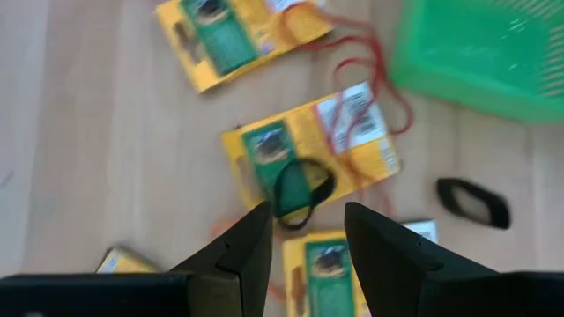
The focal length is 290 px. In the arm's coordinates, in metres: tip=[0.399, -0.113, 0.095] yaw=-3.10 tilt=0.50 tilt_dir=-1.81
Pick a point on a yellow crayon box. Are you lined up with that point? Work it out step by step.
Yellow crayon box: at (310, 151)
Spot straight below the gripper: (281, 206)
Offset right in the picture: about 0.021 m
Offset up in the picture: about 0.038 m
Picture right, in the arm's axes = (cos(yaw), sin(yaw)) = (cos(-3.10), sin(-3.10)) = (-0.999, -0.042)
Picture up, in the arm's axes = (-sin(yaw), cos(yaw)) = (0.042, -0.999)
Move = offset right * picture right + offset up * picture up = 0.021 * (-0.999, -0.042) + 0.038 * (0.042, -0.999) = (-0.019, -0.039) m
Target = tip + move = (0.399, -0.113) + (-0.019, -0.039) = (0.380, -0.152) m
Length of the move = sqrt((-0.019)^2 + (-0.039)^2) = 0.043 m
Lined up (within 0.02 m)? 0.043 >= 0.02, so no
